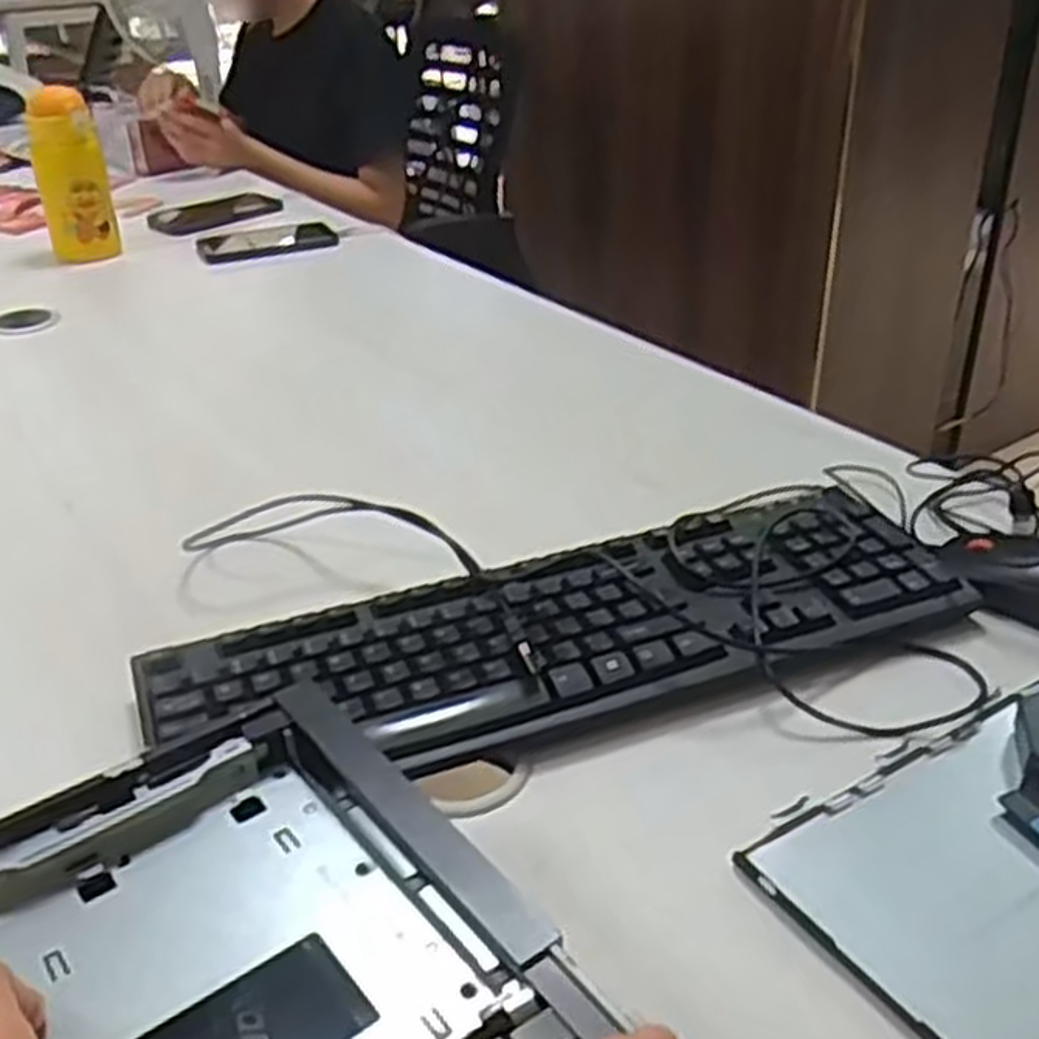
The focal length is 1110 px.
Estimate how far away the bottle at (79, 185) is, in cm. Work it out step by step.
Opposite edges: (50, 85), (90, 263)
Actual size: about 20.3 cm
Size in the image = sqrt((90 - 50)^2 + (263 - 85)^2) = 182 px
Distance = focal length * actual size / size in the image = 1110 * 20.3 / 182 = 123.8 cm
